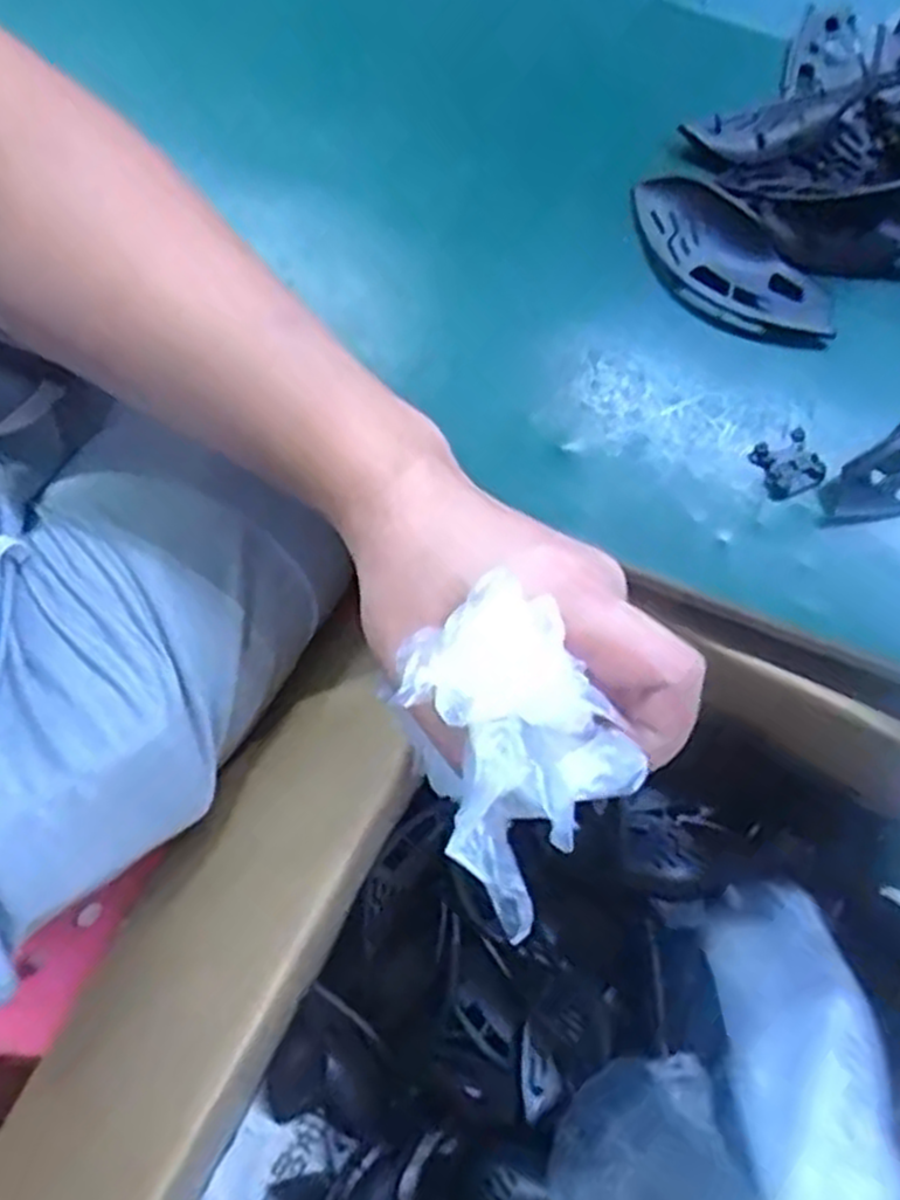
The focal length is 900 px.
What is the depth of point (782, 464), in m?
0.360
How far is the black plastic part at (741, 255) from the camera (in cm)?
37.8
